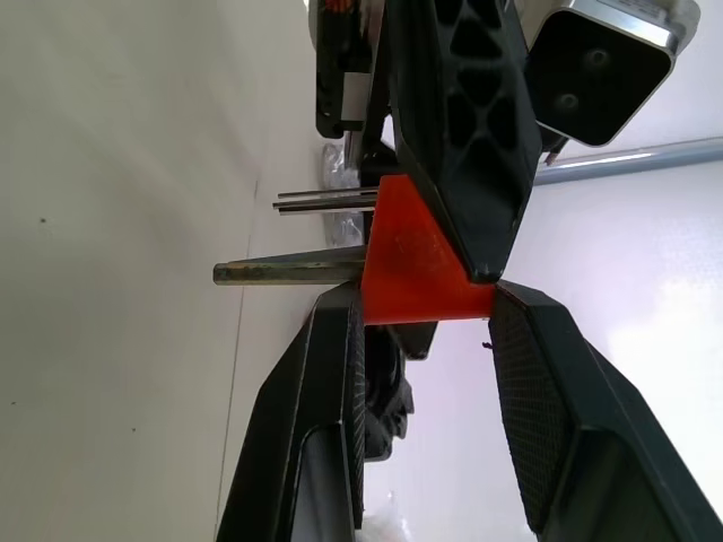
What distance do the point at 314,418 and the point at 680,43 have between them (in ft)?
0.449

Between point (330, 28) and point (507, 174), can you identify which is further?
point (330, 28)

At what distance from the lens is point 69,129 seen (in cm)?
19.8

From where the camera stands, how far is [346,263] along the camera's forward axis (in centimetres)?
10.3

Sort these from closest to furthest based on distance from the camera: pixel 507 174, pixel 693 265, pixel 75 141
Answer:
1. pixel 507 174
2. pixel 75 141
3. pixel 693 265

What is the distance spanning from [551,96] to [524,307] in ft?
0.298

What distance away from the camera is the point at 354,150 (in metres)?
0.153

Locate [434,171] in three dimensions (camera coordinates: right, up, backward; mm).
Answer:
(12, 16, -73)

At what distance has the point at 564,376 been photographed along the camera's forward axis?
63mm

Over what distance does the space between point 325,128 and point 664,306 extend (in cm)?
77.8

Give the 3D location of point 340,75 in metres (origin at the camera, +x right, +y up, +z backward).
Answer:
(-0.005, 0.055, -0.126)

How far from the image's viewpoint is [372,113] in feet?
0.415

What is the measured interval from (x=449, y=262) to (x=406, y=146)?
30 millimetres

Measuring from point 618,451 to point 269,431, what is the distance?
4.6 cm

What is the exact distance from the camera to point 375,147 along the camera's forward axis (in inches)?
5.74

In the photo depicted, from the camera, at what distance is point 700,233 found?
0.752m

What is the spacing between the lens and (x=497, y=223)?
0.074m

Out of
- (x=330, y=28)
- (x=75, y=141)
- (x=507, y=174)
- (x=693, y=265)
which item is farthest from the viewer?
(x=693, y=265)

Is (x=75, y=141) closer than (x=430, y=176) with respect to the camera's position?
No

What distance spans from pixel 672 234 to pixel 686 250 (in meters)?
0.034

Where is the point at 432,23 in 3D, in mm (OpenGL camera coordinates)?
(12, 42, -76)

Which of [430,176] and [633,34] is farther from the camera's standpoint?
[633,34]

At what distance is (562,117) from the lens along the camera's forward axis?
0.464ft
